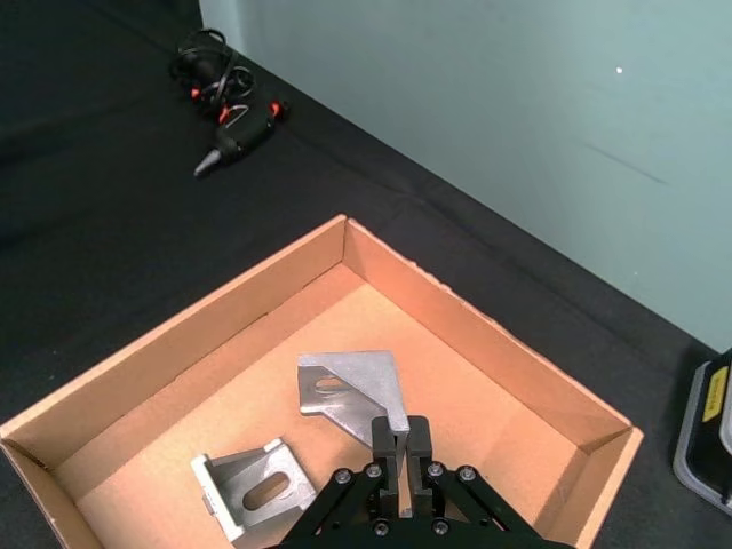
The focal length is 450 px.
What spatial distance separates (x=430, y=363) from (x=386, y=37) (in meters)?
0.597

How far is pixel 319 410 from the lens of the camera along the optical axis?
0.742 ft

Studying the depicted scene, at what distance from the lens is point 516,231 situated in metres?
0.356

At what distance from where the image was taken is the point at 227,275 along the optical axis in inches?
11.63

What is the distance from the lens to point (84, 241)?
11.72 inches

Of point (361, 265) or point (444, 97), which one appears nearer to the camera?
point (361, 265)

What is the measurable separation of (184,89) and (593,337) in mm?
417

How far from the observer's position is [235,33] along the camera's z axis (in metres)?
0.934

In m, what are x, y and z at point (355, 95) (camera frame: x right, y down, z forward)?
(-0.018, -0.322, 0.803)

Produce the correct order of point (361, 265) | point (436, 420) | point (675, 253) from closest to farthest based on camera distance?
point (436, 420)
point (361, 265)
point (675, 253)

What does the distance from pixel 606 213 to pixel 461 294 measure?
15.14 inches

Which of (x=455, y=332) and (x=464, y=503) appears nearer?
(x=464, y=503)

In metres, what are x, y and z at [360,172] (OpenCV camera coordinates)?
(-0.004, -0.087, 0.381)

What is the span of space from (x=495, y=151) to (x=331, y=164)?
36.1 centimetres

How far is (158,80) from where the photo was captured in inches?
17.26

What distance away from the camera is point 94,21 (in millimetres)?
502

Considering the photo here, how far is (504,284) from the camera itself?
31.9 cm

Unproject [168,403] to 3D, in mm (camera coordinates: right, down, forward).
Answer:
(-102, 66, 232)

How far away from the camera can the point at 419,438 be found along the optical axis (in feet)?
0.475

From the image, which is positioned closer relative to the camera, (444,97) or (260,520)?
(260,520)

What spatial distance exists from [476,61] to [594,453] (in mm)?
534

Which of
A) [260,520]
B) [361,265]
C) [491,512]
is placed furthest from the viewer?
[361,265]

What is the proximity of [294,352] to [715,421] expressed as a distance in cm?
22.6
